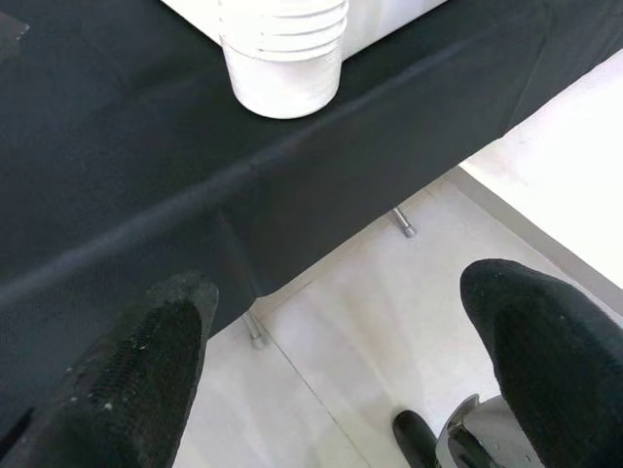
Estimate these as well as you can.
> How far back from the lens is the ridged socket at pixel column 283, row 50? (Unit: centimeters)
20.8 centimeters
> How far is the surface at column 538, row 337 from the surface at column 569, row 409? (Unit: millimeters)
13 millimeters
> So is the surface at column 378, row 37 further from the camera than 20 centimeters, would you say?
yes
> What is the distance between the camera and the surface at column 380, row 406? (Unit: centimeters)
82.2 centimeters
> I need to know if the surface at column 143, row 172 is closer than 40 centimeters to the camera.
yes
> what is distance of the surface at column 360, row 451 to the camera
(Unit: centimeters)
77.6 centimeters
